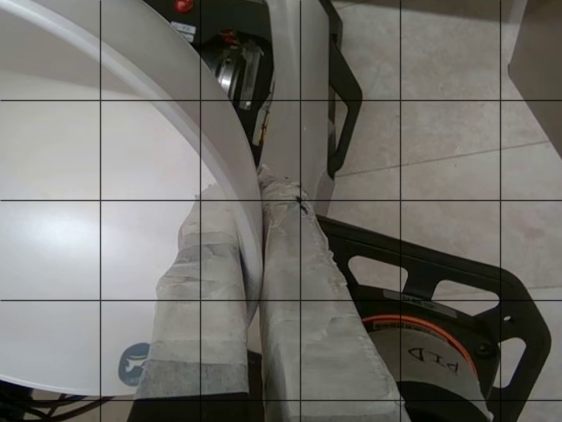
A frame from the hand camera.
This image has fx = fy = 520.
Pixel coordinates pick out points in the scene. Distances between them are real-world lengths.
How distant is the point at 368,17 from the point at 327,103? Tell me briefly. roughly 25.0 cm
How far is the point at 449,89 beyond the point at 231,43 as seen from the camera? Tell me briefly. 18.2 cm, approximately.
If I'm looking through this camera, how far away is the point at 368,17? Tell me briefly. Depth: 99.1 cm.
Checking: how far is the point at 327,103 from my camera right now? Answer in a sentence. The depth is 84.7 cm.
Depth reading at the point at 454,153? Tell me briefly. Maybe 109.4 cm.
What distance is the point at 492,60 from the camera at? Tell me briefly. 99.7 cm or so.
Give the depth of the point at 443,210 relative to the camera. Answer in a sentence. The depth is 115.9 cm.
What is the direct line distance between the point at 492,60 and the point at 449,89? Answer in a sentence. I'd say 8.3 cm.
